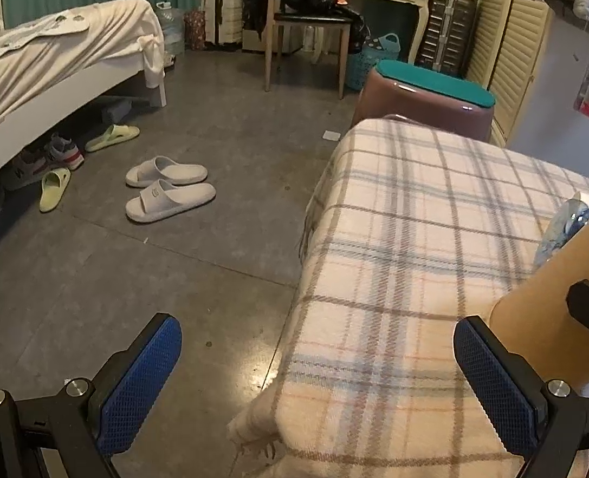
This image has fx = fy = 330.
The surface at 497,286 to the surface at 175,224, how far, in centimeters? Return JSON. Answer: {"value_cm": 91.0}
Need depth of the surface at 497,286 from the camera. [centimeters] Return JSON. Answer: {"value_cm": 21.4}
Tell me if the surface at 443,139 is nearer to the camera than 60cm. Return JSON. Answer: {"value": true}
